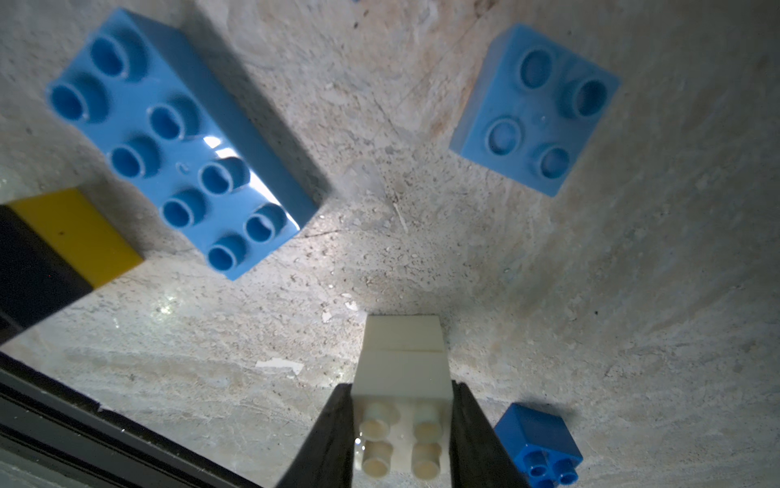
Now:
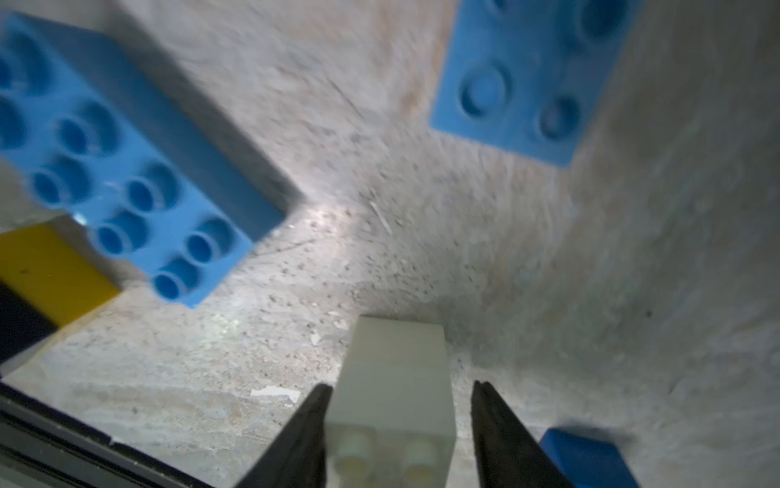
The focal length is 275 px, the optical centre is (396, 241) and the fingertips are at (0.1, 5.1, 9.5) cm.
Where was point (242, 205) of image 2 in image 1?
[289, 195]
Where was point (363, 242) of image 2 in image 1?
[382, 237]
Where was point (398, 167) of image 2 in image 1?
[421, 178]
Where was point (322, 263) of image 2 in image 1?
[344, 251]
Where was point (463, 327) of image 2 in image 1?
[455, 314]
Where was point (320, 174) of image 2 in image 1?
[354, 175]
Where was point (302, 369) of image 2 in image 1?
[309, 343]
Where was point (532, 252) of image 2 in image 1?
[516, 257]
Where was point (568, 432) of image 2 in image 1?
[527, 406]
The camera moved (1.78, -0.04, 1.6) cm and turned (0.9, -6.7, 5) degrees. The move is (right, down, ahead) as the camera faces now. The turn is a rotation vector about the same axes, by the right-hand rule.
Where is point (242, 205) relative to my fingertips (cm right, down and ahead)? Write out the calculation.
Same point in image 1: (289, 195)
Lens distortion: small
Without the rotation = (289, 195) rotated by (-0.9, 6.7, -5) degrees = (322, 209)
Parallax in x = 322 − 242 = 80 px
Pixels from centre = 322 − 396 = -74 px
Depth = (focal length × move right − pixels from centre × move ahead) / parallax = (275 × 1.78 − (-74) × 1.6) / 80 = (489.5 − (-118.4)) / 80 = 607.9 / 80 = 7.6 cm
Right of the camera = (x − centre x) × depth / focal length = (242 − 396) × 7.6 / 275 = -4.3 cm
Down from the camera = (y − centre y) × depth / focal length = (205 − 241) × 7.6 / 275 = -1.0 cm
Offset = (right, down, depth) − fingertips = (-4.3, -1.0, 7.6) − (0.1, 5.1, 9.5) = (-4.4, -6.1, -1.9) cm
Would closing now pinch that exact spot? no
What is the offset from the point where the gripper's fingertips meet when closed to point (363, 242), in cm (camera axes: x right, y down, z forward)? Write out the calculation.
Same point in image 1: (382, 237)
Lens distortion: small
Without the rotation = (382, 237) rotated by (-0.9, 6.7, -5) degrees = (414, 241)
Parallax in x = 414 − 363 = 51 px
Pixels from centre = 414 − 396 = 18 px
Depth = (focal length × move right − pixels from centre × move ahead) / parallax = (275 × 1.78 − 18 × 1.6) / 51 = (489.5 − 28.8) / 51 = 460.7 / 51 = 9.0 cm
Right of the camera = (x − centre x) × depth / focal length = (363 − 396) × 9.0 / 275 = -1.1 cm
Down from the camera = (y − centre y) × depth / focal length = (242 − 241) × 9.0 / 275 = 0.0 cm
Offset = (right, down, depth) − fingertips = (-1.1, 0.0, 9.0) − (0.1, 5.1, 9.5) = (-1.2, -5.1, -0.5) cm
Would closing now pinch that exact spot? no
